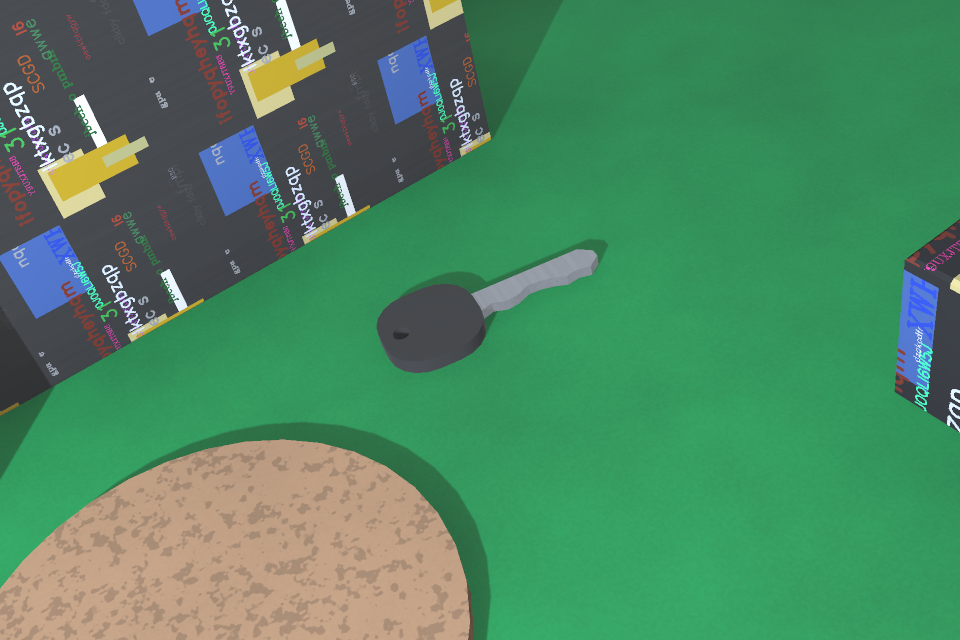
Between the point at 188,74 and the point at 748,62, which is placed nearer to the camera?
the point at 188,74

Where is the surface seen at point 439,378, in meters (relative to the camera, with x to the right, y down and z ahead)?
(-0.009, 0.013, 0.261)

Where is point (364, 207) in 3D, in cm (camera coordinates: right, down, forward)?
(-3.1, -3.0, 31.1)

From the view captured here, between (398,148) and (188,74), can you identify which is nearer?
(188,74)

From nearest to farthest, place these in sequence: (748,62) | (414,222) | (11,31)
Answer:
1. (11,31)
2. (414,222)
3. (748,62)

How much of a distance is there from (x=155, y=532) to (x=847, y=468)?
139 millimetres

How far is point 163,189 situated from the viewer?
27.4cm

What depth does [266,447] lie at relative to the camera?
25.0cm

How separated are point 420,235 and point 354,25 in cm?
5.5

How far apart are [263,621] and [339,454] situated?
1.59 inches

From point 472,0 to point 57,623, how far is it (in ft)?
0.800

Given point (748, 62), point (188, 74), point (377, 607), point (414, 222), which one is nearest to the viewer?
point (377, 607)

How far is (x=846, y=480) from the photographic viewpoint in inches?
8.69

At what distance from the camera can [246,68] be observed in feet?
0.888

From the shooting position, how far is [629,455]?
9.25 inches

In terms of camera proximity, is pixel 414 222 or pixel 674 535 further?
pixel 414 222

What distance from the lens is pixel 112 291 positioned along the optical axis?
0.279 meters

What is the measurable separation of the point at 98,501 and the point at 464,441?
0.259 feet

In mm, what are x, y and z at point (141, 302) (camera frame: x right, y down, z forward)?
(-83, -4, 286)

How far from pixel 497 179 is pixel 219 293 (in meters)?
0.079

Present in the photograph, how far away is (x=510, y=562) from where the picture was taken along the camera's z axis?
8.72 inches

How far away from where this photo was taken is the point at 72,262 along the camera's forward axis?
27.0 cm

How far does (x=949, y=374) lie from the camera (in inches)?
8.50
